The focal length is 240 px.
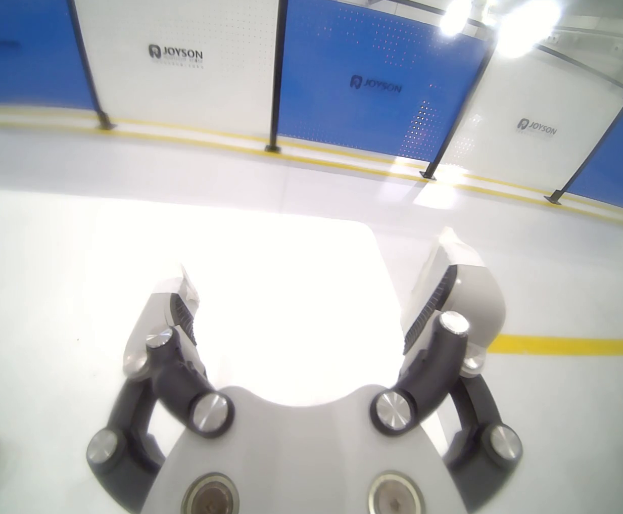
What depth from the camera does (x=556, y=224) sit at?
207.2 centimetres

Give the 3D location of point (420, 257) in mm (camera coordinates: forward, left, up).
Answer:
(1464, -648, -3)

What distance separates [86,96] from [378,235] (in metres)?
2.578

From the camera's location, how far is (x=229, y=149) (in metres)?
1.966

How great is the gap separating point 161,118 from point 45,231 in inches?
83.82

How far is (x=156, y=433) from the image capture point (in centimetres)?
21.0

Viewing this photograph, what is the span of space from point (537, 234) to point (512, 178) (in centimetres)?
73.1

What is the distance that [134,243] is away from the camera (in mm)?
355

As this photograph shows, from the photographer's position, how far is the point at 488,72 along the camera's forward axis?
1.682 meters

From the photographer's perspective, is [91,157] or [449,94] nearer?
[91,157]

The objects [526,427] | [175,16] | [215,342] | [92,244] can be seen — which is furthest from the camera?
[175,16]

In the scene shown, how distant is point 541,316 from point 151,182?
250.6cm

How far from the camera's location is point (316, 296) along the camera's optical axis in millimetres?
340

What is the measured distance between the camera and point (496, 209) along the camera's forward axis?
6.701ft

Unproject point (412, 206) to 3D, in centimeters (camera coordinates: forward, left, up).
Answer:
(183.3, -75.7, 38.5)

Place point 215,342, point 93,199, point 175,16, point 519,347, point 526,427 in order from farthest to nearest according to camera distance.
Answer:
point 175,16
point 519,347
point 526,427
point 93,199
point 215,342

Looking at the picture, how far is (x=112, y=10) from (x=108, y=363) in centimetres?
242.9

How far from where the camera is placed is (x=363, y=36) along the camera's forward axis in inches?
61.31

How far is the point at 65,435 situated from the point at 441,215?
2079 mm

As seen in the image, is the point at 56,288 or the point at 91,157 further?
the point at 91,157

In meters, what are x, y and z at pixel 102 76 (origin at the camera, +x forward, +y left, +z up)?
(1.697, 1.643, 1.412)

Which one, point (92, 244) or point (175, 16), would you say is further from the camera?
point (175, 16)

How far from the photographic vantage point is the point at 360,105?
187.5 cm
